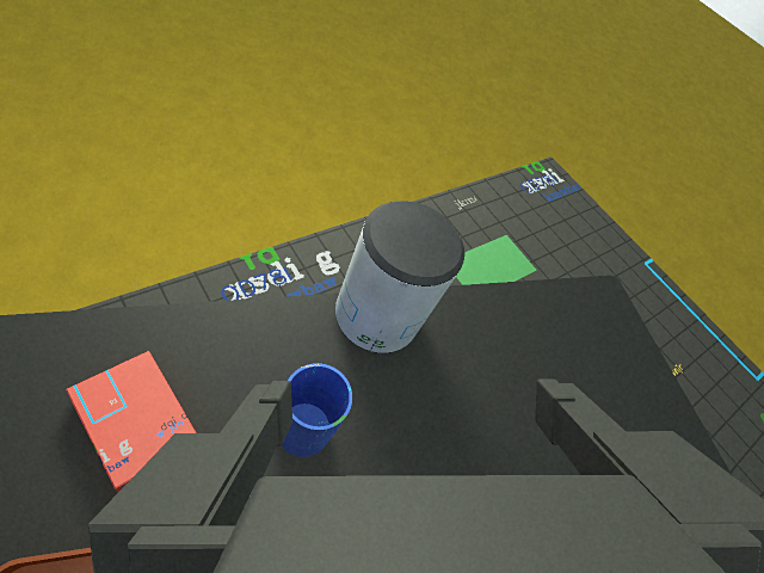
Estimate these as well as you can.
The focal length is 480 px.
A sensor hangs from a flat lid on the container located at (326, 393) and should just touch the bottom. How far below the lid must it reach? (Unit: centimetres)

6.4 centimetres.

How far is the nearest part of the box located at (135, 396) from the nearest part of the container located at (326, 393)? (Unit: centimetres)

5.0 centimetres.

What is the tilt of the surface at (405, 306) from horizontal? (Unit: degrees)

90 deg.

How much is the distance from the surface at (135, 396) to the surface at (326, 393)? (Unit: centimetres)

12.3 centimetres.

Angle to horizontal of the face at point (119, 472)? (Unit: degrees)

0 deg.

